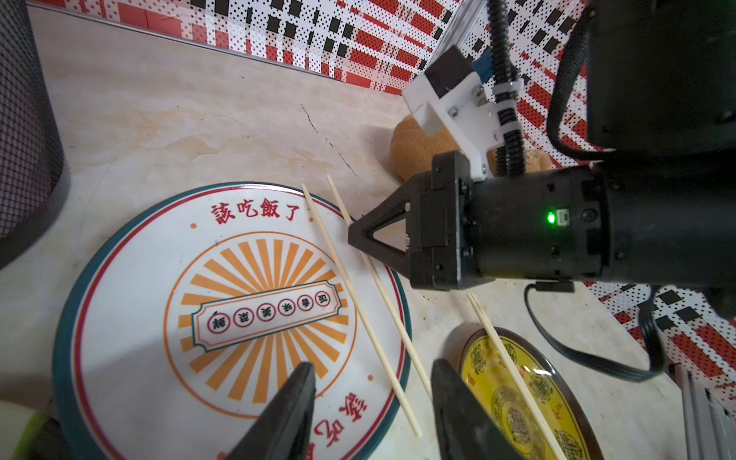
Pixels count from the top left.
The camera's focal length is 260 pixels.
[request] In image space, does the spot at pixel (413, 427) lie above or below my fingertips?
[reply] below
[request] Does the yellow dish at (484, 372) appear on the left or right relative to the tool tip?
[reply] right
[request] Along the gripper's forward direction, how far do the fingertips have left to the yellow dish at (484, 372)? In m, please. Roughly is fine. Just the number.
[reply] 0.09
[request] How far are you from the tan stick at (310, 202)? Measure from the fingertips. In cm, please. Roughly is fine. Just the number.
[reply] 17
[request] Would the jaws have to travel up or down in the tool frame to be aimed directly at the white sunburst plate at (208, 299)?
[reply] down
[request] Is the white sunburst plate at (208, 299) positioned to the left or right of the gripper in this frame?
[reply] left
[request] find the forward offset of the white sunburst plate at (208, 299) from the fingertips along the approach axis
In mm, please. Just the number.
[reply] 68
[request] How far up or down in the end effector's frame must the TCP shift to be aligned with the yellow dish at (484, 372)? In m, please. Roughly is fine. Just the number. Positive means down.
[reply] 0.13
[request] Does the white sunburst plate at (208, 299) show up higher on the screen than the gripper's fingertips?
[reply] yes
